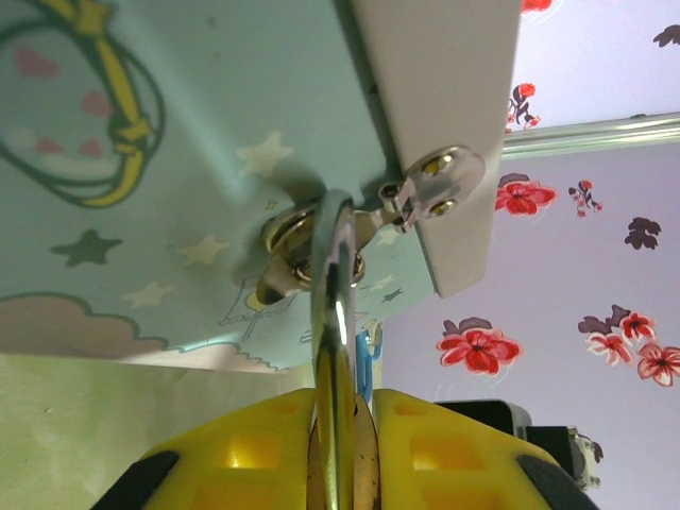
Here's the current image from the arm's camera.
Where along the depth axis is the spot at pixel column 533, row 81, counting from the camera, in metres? about 0.647 m
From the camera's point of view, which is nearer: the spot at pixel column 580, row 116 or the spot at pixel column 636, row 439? the spot at pixel column 636, row 439
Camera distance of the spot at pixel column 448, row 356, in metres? about 0.642 m
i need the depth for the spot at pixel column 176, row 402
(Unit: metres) about 0.172 m
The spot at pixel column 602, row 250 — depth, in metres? about 0.649 m
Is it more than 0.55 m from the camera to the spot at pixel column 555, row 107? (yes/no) yes
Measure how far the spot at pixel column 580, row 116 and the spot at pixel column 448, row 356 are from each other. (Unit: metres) about 0.464 m
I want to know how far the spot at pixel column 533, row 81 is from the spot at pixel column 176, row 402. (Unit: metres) about 0.688 m
